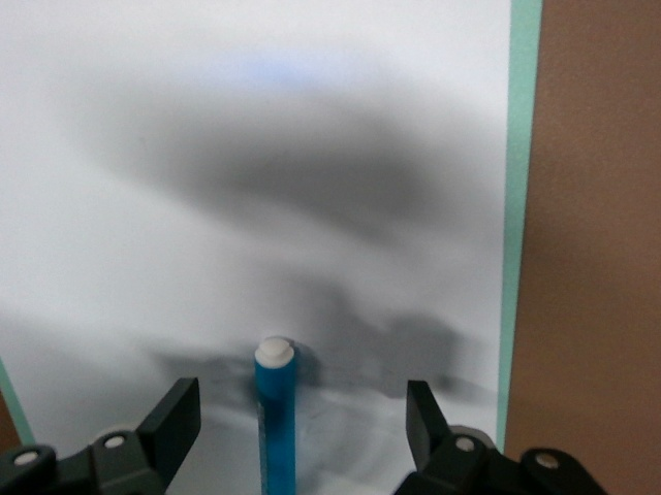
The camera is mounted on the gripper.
Q: For this photo, is the spot at pixel 558,348 or the spot at pixel 212,60 closer to the camera? Reply in plain English.
A: That would be the spot at pixel 212,60.
Q: From this vantage point, how far off is the marker @ 276,433, in mm? Reply in plain English.
A: It's about 163mm away.
Q: The spot at pixel 504,458 — depth, in mm? Reply in plain English.
A: Depth: 110mm.
Q: In this picture, how far from the camera is the spot at pixel 443,44, in mm? Reply in plain English.
A: The spot at pixel 443,44 sits about 128mm away.
